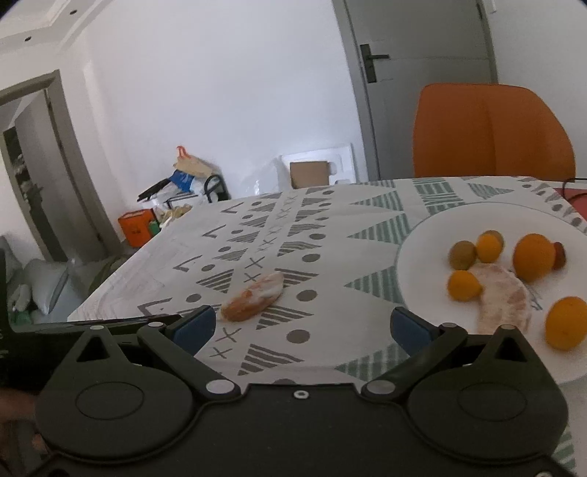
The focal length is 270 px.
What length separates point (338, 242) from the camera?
311 mm

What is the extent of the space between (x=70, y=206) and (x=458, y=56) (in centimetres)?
353.1

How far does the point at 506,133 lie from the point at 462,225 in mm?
544

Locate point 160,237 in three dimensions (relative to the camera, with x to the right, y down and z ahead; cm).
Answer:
(-26.7, -1.0, 46.9)

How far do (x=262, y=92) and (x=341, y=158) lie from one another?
648 mm

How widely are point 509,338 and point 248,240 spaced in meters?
0.334

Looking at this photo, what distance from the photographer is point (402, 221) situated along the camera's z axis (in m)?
0.317

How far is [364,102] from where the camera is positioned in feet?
4.614

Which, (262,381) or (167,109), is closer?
(262,381)

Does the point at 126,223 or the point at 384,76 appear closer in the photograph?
the point at 384,76

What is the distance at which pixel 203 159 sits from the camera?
1.875 metres

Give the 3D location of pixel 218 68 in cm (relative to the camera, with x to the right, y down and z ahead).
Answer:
(-55.0, -114.7, 148.2)

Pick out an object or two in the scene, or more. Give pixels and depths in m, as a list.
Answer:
- smooth white round plate (422, 257): 0.216 m
- orange moulded chair (491, 131): 0.546 m
- greenish-brown fruit (462, 254): 0.211 m

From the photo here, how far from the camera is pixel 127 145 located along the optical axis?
194.6cm

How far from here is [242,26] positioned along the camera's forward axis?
129.3cm

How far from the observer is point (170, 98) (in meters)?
1.656

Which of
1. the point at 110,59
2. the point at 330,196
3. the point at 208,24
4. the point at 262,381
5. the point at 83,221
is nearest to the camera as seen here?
the point at 262,381

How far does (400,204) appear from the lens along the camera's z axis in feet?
1.156
